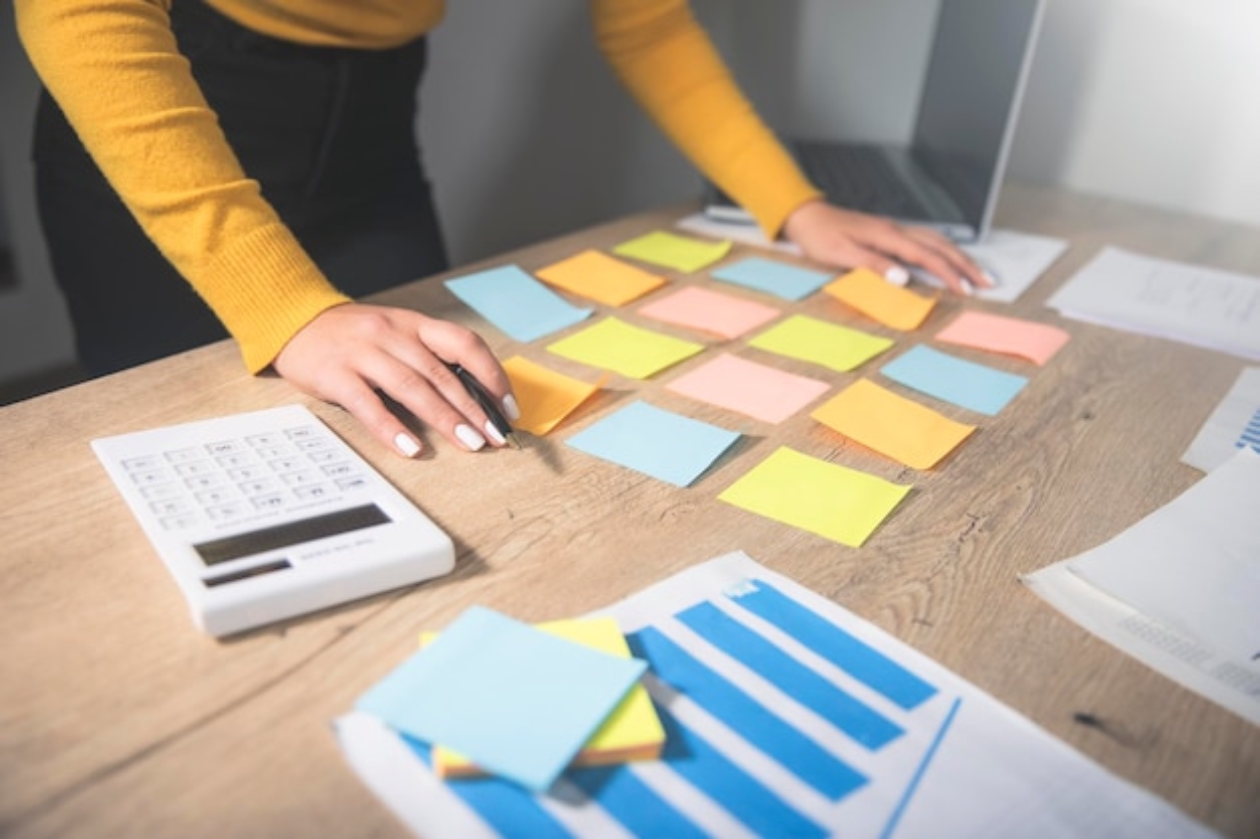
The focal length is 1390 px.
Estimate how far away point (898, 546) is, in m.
0.616
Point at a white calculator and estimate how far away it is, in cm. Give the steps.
Pixel: (270, 518)
Edges: (93, 449), (451, 566)
Size in the image = √((451 − 93)² + (566 − 449)²) = 377 px
Real size ≈ 15.9 cm
Depth = focal length × real size ÷ size in the image = 1390 × 15.9 ÷ 377 = 58.6 cm
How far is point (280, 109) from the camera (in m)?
0.901
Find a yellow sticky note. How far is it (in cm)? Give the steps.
Pixel: (618, 725)
Edges: (433, 759), (647, 691)
Size in the image = √((647 − 433)² + (759 − 691)²) = 225 px
Real size ≈ 8.1 cm
Depth = focal length × real size ÷ size in the image = 1390 × 8.1 ÷ 225 = 50.0 cm
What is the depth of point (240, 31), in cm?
84.3
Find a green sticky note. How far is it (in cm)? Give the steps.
Pixel: (816, 495)
Edges: (727, 487), (894, 508)
Size in the image = √((894 − 727)² + (508 − 487)²) = 168 px
Real size ≈ 7.9 cm
Depth = focal length × real size ÷ size in the image = 1390 × 7.9 ÷ 168 = 65.4 cm
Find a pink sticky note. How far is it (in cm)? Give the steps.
Pixel: (749, 387)
Edges: (667, 385), (820, 395)
Size in the image = √((820 − 667)² + (395 − 385)²) = 153 px
Real size ≈ 8.3 cm
Depth = focal length × real size ÷ size in the image = 1390 × 8.3 ÷ 153 = 75.4 cm
